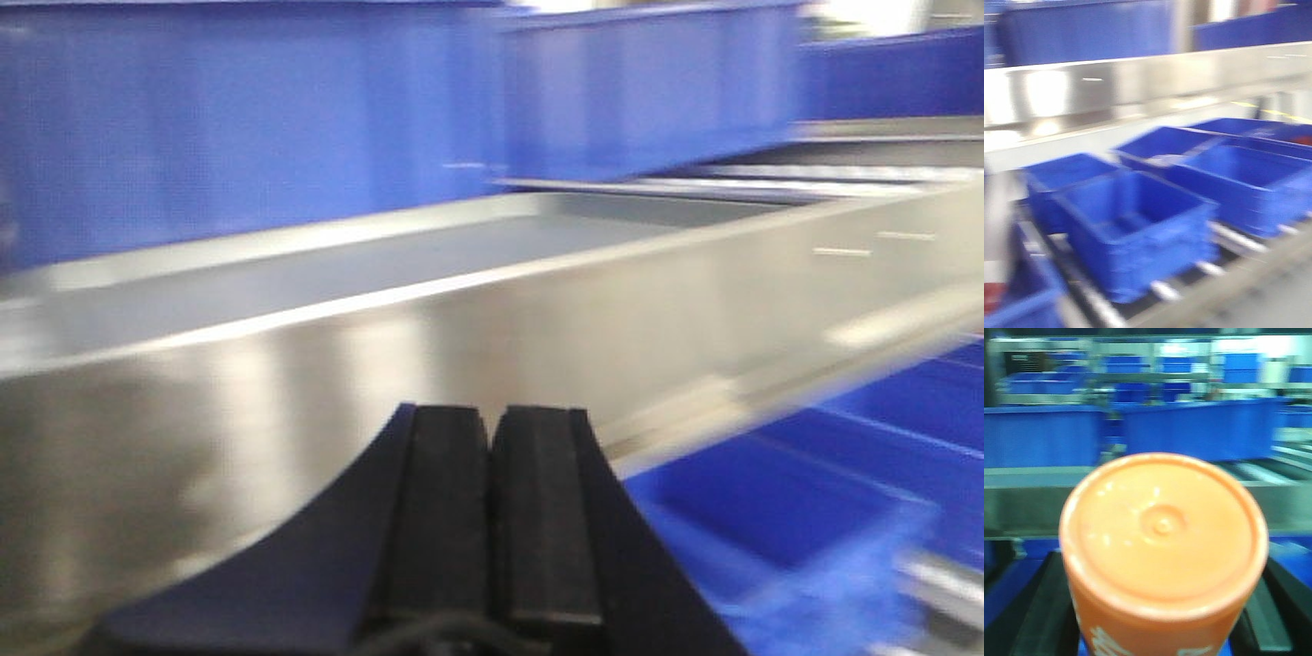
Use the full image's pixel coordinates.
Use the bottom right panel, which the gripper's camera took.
Which is the far one, pixel <1218, 439> or pixel <1230, 624>? Tell me briefly. Answer: That's pixel <1218, 439>.
How far from the camera would you say the orange capacitor @ <1162, 534> is, in centimetres? Tell me briefly. Answer: Estimated at 8.3 centimeters.
How far away from the viewer does pixel <1154, 460> sit, in centimetres? Tell me briefly. Answer: 9.6 centimeters or so.
Depth reading at pixel <1095, 641>, in centimetres? Tell me briefly. Answer: 8.4 centimeters from the camera.
Depth of pixel <1155, 427> from the viewer, in centimetres? Tell me briefly. Answer: 91.2 centimeters from the camera.
